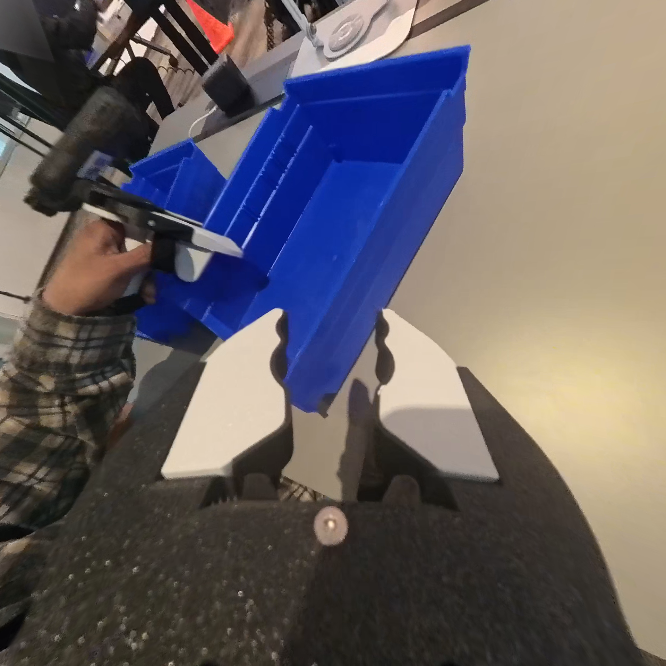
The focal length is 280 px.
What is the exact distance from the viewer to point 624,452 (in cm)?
17.4

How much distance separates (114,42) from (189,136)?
6.756ft

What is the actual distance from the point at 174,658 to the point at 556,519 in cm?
6.7

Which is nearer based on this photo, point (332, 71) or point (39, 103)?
point (332, 71)

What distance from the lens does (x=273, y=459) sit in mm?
71

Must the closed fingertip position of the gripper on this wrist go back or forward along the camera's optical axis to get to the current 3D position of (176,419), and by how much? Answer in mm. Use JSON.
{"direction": "back", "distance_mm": 71}

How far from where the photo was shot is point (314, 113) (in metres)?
0.33

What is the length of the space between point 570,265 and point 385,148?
224mm

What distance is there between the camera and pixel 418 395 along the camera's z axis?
81mm

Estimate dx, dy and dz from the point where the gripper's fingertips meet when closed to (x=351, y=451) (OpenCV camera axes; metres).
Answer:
(0.017, 0.120, 0.118)

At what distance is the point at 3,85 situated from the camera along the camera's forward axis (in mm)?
930

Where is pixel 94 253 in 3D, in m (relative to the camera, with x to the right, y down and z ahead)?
(-0.232, -0.077, 0.272)

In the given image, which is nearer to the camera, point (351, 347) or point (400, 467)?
point (400, 467)

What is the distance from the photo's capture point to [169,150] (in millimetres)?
441

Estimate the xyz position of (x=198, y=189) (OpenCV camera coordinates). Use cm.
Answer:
(-20.4, -21.8, 42.3)

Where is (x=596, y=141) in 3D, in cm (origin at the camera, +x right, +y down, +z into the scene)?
(21.7, -15.8, 23.0)

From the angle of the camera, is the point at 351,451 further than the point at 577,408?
Yes

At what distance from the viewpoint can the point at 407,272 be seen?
0.933ft

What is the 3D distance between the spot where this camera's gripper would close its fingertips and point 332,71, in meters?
0.28

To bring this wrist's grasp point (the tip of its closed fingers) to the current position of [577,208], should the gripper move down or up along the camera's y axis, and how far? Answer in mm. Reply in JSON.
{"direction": "up", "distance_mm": 90}

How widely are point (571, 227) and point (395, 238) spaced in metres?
0.14

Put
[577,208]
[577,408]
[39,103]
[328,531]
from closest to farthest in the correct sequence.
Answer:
[328,531] < [577,408] < [577,208] < [39,103]

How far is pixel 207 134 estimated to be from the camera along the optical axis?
0.64 metres

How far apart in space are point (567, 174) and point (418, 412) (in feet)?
0.92

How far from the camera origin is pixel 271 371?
0.09 m

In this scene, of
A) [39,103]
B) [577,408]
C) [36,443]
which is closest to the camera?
[577,408]

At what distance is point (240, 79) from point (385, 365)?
0.74 m
